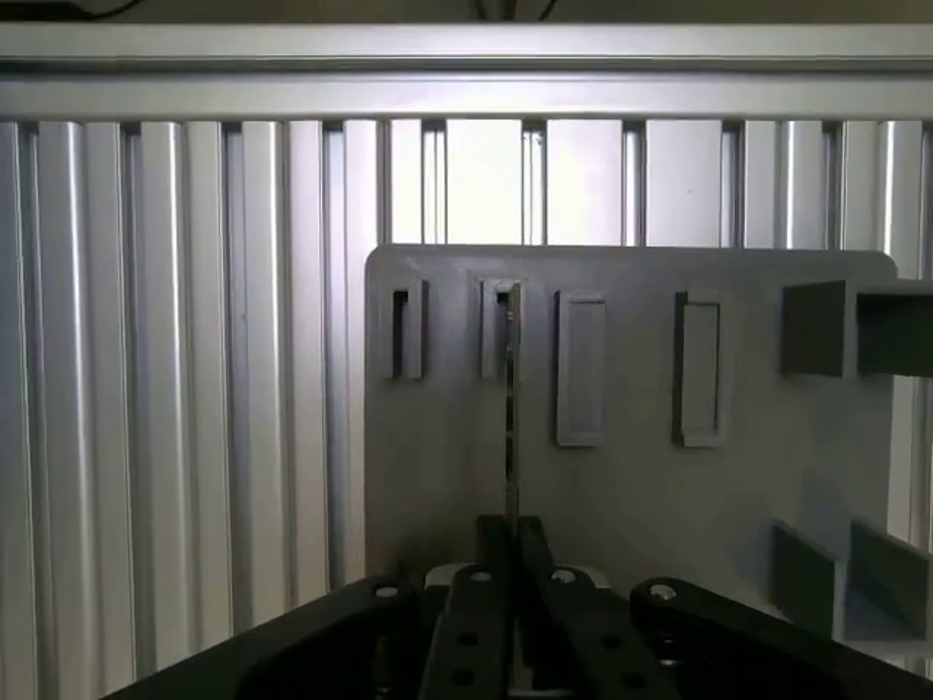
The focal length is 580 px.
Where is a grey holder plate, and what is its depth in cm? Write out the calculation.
Pixel: (668, 441)
Opposite edges: (366, 433), (887, 445)
Apparent span = √((887 - 366)² + (445 - 433)²) = 521 px
True span ≈ 20.6 cm
Depth = focal length × true span / apparent span = 580 × 20.6 / 521 = 22.9 cm
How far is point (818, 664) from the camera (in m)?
0.079
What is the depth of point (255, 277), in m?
0.227
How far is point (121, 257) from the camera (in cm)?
22.6
